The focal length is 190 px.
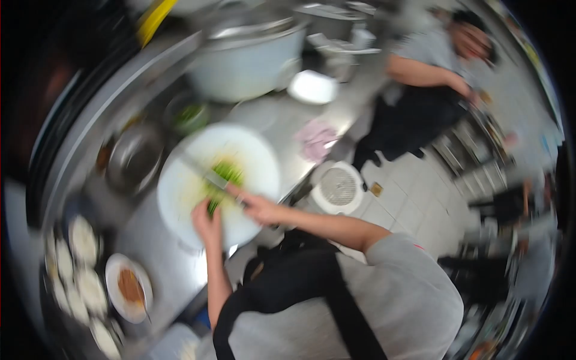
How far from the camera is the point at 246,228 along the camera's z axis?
0.464 meters

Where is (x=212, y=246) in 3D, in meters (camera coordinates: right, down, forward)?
(-0.178, 0.139, 0.392)

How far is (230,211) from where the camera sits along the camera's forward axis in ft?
1.531

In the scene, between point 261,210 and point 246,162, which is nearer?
point 261,210

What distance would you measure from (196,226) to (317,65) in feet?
2.333

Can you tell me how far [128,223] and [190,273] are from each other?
0.315 metres

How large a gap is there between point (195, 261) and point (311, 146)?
0.470 m

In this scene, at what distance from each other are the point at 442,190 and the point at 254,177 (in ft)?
6.592

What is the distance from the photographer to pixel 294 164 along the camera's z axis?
514 mm

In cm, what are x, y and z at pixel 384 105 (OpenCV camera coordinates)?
(56.0, -47.7, 89.9)

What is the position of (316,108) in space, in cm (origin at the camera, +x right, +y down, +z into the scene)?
(10.2, -28.0, 61.3)

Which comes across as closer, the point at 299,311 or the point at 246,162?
the point at 299,311

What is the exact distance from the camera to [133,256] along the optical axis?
441mm

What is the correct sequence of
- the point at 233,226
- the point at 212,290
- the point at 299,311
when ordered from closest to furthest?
the point at 299,311 < the point at 212,290 < the point at 233,226

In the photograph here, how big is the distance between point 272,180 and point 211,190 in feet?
0.549

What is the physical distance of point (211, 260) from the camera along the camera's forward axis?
15.18 inches

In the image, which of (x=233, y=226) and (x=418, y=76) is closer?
(x=233, y=226)

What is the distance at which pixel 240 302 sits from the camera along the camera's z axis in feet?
0.745

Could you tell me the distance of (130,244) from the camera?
44.8cm

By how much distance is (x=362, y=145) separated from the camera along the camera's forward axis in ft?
3.877

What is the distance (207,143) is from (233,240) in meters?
0.289

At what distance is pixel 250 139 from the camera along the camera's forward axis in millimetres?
523

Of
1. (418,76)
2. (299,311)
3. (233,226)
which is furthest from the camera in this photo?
(418,76)
